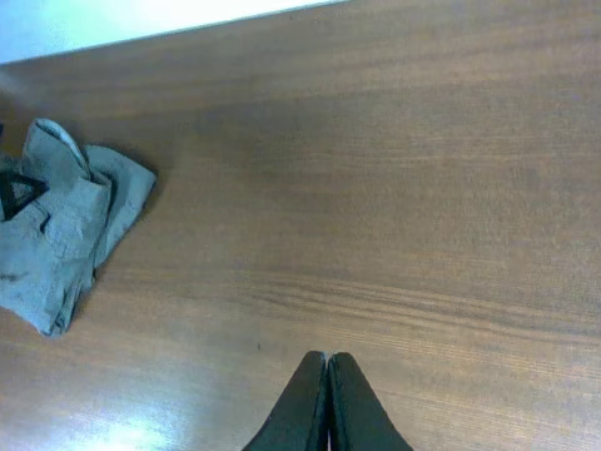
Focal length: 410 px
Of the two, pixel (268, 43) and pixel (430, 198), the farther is pixel (268, 43).
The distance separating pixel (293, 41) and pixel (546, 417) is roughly 531 millimeters.
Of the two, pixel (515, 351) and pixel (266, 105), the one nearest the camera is pixel (515, 351).
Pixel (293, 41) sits 568 millimeters from the camera.
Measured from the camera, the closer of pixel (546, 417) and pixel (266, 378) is pixel (546, 417).
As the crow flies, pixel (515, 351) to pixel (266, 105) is 419 millimeters.
